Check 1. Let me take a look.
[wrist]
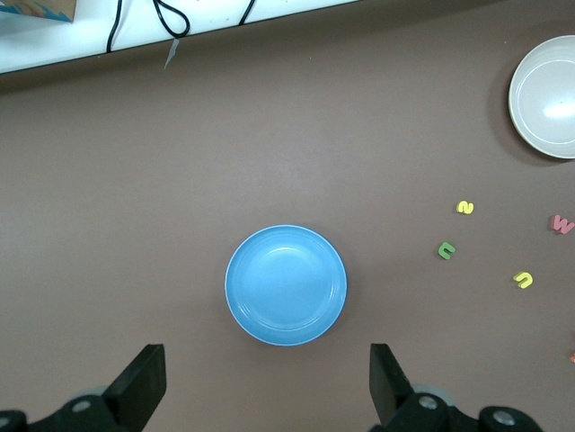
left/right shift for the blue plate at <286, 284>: 3 millimetres to the right
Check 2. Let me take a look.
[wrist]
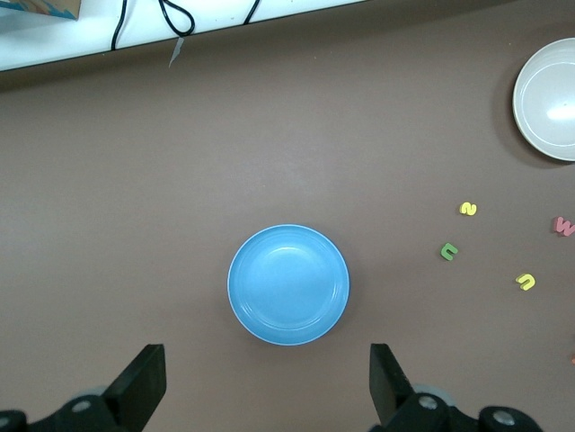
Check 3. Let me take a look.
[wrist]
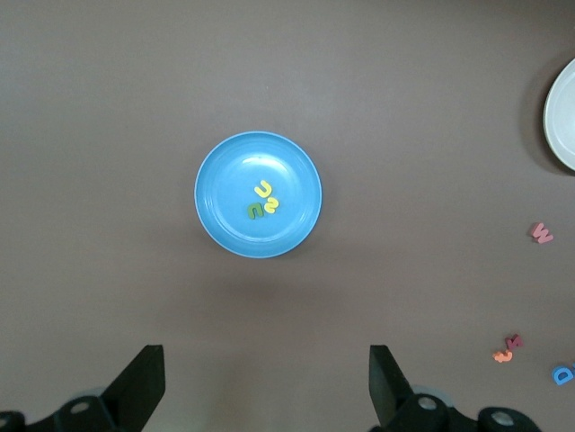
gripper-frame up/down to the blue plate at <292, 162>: 119 millimetres up
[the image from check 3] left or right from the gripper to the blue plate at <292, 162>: Right
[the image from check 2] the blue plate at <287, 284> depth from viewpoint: 582 millimetres
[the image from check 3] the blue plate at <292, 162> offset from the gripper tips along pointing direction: 396 millimetres
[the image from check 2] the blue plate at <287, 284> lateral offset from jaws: 6 millimetres to the right
